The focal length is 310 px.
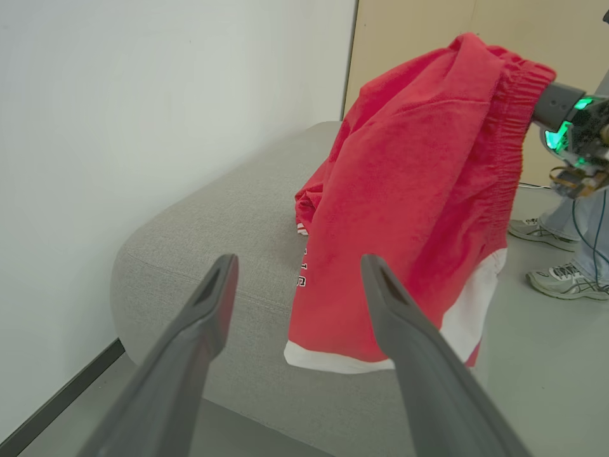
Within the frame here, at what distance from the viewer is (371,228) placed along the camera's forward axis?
20.3 centimetres

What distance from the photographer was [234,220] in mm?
451

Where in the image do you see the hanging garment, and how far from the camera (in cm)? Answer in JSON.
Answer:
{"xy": [408, 210], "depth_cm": 19.1}

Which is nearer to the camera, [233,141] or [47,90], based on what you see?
[47,90]

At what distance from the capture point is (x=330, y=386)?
0.344 meters

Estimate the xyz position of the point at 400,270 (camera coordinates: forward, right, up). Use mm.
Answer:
(198, 61, -26)

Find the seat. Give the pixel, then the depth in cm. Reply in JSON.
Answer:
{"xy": [205, 228], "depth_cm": 43.6}

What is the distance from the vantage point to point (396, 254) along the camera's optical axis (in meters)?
0.198

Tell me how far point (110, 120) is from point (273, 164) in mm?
297

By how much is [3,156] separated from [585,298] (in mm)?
1326

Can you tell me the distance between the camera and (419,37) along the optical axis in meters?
1.343

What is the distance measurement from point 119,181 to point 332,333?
464mm

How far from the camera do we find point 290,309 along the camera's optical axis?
0.353 m

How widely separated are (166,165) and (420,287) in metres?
0.549

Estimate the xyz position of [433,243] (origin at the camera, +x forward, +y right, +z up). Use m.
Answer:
(0.201, 0.085, -0.010)

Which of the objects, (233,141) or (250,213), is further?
(233,141)

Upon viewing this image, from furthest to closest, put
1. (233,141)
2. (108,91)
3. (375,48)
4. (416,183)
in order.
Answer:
(375,48) → (233,141) → (108,91) → (416,183)

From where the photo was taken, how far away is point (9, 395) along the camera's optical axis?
0.427 meters

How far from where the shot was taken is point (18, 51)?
32.4 centimetres
